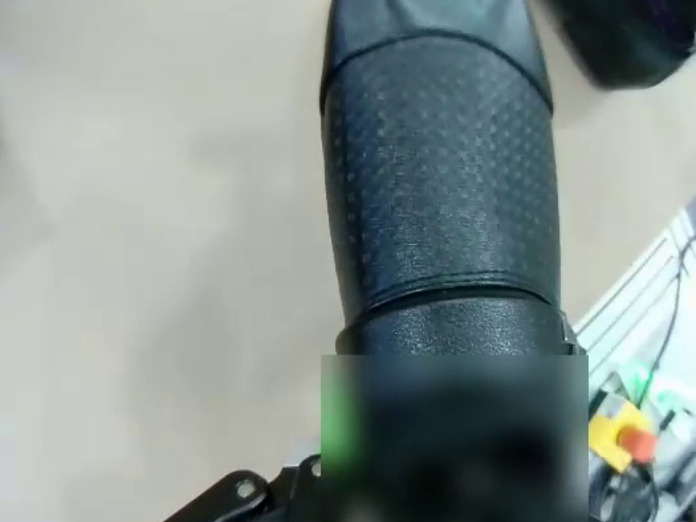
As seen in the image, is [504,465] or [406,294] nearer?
[504,465]

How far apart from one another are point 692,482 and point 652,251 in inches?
16.55

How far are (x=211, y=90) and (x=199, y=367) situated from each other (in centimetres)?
17.9

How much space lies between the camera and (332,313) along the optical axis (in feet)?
1.050

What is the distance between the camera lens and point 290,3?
0.948 ft

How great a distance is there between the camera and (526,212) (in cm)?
11.4

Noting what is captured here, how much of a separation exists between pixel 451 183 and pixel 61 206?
25.8 cm

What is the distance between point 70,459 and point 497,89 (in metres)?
0.343

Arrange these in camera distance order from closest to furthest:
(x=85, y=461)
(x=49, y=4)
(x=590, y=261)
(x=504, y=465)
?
1. (x=504, y=465)
2. (x=49, y=4)
3. (x=85, y=461)
4. (x=590, y=261)

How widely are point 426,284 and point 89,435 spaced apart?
0.290 meters

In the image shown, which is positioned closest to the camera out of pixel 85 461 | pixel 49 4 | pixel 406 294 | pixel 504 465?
pixel 504 465

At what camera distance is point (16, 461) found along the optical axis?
0.893 feet

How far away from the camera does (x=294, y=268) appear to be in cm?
31.1

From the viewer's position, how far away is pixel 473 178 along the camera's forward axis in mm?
117

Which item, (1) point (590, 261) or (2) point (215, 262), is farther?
(1) point (590, 261)

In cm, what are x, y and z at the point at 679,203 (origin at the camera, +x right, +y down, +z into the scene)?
(32.4, -5.9, 39.3)

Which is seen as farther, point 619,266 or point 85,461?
point 619,266

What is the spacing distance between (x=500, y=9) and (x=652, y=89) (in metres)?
0.356

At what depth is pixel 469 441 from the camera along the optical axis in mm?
89

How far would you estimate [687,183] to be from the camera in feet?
1.295

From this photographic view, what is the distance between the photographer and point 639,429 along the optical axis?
474 millimetres

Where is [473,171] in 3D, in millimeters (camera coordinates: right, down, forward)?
(32, -23, 118)

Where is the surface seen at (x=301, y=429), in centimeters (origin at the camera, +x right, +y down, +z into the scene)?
(-3.3, 11.8, 32.3)
